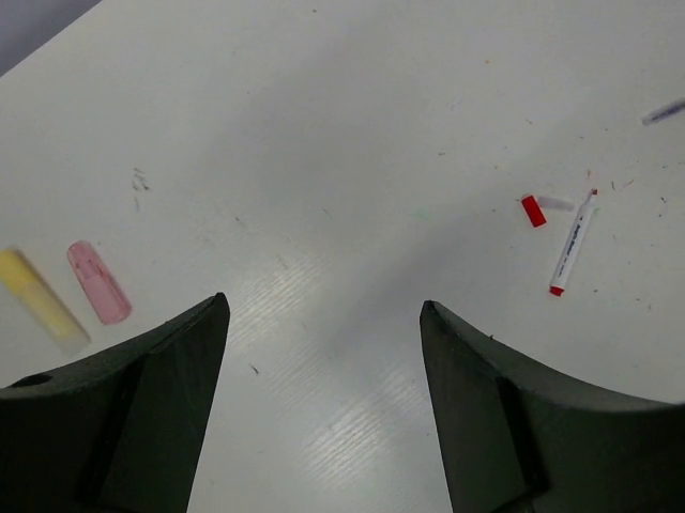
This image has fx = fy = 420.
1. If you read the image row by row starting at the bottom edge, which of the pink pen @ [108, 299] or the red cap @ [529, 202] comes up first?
the pink pen
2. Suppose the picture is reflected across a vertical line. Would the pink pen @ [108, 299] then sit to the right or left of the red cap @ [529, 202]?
right
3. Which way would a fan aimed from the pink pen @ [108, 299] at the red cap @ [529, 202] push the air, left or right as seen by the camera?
right
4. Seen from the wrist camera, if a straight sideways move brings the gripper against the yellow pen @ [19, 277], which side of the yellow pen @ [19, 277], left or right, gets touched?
right
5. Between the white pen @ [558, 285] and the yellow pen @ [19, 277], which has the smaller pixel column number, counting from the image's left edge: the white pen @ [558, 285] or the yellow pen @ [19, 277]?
the yellow pen
